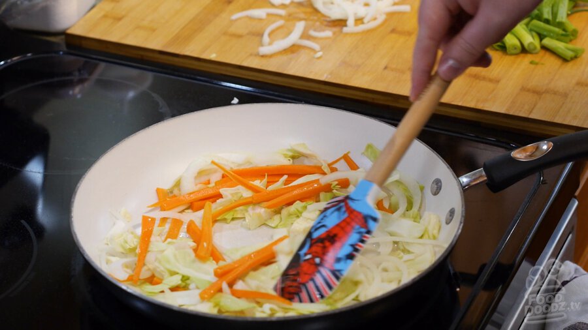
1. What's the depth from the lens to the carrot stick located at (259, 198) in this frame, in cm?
76.1 centimetres from the camera.
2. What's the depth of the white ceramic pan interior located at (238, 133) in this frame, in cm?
83.4 centimetres from the camera.
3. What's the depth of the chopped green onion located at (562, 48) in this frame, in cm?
96.8 centimetres from the camera.
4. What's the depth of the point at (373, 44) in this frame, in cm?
99.6 centimetres from the camera.
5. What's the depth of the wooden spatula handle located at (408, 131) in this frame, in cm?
65.3 centimetres from the camera.
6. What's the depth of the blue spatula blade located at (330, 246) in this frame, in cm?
65.6 centimetres from the camera.
